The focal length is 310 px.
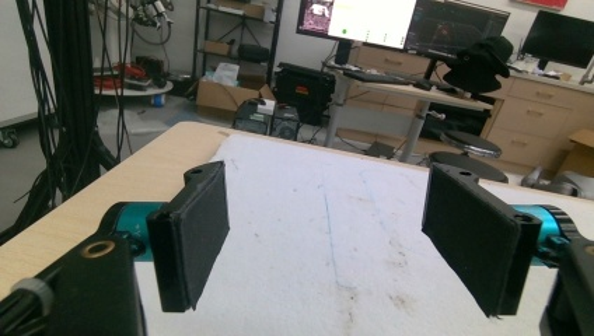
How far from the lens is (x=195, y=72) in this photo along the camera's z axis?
9.697 ft

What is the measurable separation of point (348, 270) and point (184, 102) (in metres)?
2.898

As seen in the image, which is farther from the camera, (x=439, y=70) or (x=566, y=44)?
(x=566, y=44)

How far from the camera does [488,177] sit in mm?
1201

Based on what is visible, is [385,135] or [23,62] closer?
[23,62]

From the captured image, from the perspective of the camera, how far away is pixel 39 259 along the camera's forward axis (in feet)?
0.679

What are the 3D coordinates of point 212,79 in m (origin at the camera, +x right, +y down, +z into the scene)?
(-0.712, -0.746, 2.541)

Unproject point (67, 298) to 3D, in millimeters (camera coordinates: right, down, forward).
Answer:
(-37, 21, 48)

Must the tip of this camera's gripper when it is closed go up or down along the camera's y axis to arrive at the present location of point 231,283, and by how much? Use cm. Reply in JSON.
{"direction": "down", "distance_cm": 6.8}

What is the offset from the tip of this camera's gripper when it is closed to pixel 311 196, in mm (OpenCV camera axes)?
(6, 23, 209)

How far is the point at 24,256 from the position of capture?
20.8 cm

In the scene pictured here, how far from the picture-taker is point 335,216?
29.4cm

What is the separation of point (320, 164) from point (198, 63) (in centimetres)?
300.4

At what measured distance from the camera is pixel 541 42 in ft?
8.829

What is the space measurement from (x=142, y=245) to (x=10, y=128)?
2267 mm

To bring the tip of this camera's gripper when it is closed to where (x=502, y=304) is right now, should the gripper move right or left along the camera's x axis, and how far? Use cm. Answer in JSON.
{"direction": "right", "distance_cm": 4.2}

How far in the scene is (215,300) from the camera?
184 millimetres

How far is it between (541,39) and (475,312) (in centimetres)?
344.2

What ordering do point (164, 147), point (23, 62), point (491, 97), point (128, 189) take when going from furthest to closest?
point (491, 97) → point (23, 62) → point (164, 147) → point (128, 189)

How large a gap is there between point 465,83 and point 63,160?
1791 mm

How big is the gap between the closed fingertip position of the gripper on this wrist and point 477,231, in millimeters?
51

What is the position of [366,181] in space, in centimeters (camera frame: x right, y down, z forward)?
(8.6, 1.6, 38.2)

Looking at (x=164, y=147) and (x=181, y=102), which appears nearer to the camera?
(x=164, y=147)

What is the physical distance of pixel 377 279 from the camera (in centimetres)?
22.5

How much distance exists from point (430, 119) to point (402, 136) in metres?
0.275

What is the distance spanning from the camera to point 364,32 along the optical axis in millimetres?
1660

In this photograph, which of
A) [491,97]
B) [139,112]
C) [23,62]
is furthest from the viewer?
[491,97]
